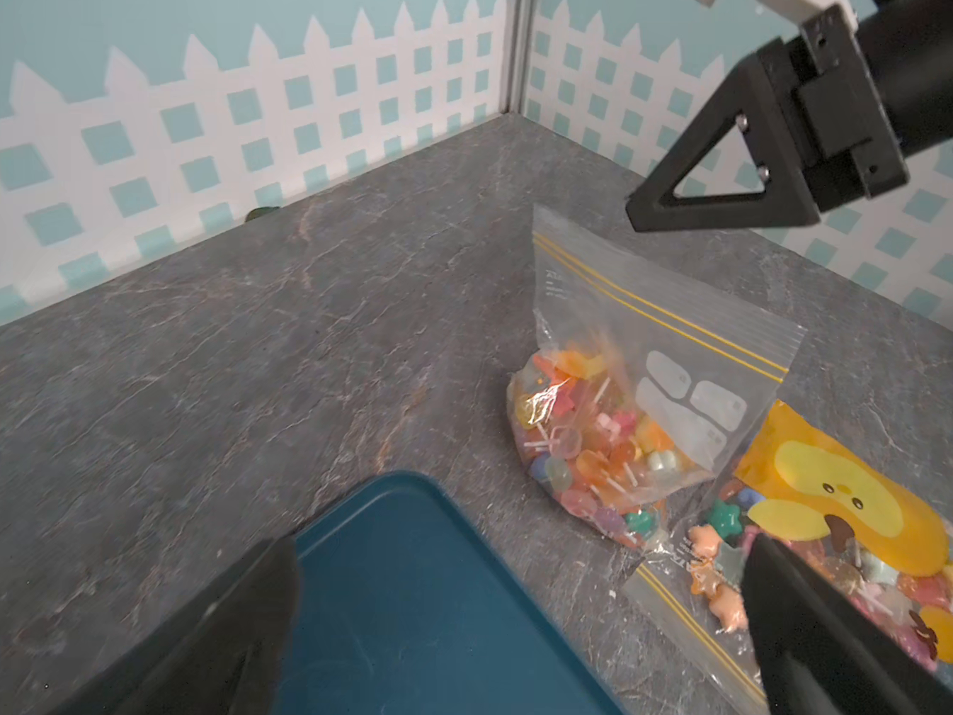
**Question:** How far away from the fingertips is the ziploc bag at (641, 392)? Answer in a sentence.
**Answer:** I'd put it at 8.3 inches.

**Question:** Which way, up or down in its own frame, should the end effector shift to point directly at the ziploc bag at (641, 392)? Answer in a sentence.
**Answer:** Move the gripper down.

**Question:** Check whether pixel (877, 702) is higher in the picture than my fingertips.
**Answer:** No.

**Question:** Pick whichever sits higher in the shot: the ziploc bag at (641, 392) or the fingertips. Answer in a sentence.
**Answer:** In the shot, the ziploc bag at (641, 392) appears higher than the fingertips.

